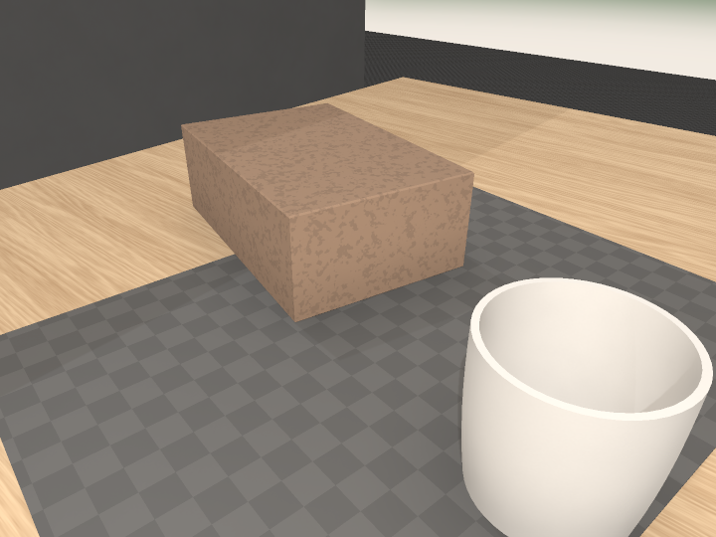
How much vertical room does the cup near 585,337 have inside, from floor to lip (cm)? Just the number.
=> 6.3
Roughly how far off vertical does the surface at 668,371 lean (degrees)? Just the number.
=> 1
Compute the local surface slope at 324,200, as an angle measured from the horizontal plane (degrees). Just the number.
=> 0
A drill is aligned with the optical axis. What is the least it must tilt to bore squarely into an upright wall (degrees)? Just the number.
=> 31
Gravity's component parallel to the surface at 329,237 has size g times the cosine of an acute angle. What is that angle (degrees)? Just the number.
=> 0
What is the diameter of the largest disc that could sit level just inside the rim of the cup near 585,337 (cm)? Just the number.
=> 6.5
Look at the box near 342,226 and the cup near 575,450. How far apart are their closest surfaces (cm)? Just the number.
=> 9.9
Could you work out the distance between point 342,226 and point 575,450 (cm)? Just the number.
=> 15.8
